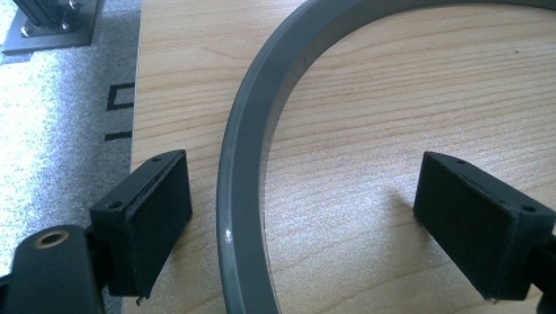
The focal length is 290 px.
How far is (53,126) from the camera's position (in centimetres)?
84.4

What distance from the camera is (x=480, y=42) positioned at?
0.472 ft

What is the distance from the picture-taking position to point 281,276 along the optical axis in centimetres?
9.4

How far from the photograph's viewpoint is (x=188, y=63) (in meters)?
0.137

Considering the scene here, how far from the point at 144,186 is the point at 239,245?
0.101ft

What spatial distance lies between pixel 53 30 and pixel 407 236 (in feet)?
4.482

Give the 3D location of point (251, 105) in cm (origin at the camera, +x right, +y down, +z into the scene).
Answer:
(-1.0, -1.9, 10.3)

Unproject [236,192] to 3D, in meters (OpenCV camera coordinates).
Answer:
(-0.013, 0.011, 0.089)

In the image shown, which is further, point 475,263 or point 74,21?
point 74,21

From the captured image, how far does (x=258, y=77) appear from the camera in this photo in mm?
108

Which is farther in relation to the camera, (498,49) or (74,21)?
(74,21)

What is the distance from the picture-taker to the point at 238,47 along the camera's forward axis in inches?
5.58

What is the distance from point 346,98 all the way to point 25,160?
0.990 metres

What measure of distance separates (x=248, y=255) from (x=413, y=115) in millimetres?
92

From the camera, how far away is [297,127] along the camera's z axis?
0.394 feet

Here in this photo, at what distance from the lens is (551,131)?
0.393 ft

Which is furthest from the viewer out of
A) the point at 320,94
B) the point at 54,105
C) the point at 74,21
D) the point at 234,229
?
the point at 74,21

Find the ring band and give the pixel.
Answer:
[245, 196]
